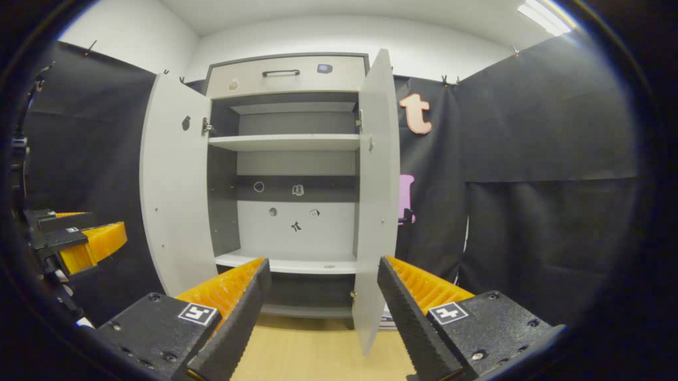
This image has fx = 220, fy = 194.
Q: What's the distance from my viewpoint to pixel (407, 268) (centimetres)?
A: 13 centimetres
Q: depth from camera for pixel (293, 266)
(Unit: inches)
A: 26 inches
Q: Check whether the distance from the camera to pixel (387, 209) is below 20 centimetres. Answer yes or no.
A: no
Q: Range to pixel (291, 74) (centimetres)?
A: 54 centimetres
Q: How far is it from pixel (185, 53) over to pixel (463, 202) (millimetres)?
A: 2517 millimetres
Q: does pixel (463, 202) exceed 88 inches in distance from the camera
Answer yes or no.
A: no
